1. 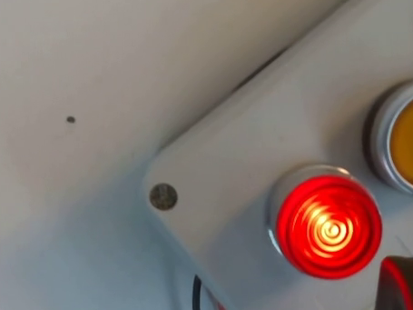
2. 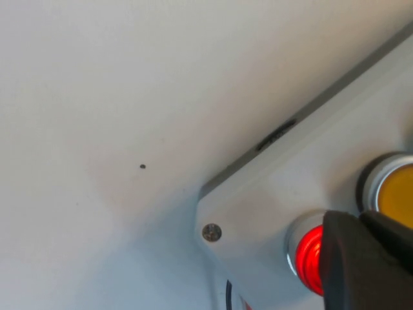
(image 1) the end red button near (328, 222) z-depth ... 12.8 cm
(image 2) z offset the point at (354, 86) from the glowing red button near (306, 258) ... 2.6 cm
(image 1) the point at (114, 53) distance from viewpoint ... 20.4 cm
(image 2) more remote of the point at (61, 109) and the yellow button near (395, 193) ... the point at (61, 109)
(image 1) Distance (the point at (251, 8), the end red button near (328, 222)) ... 10.3 cm
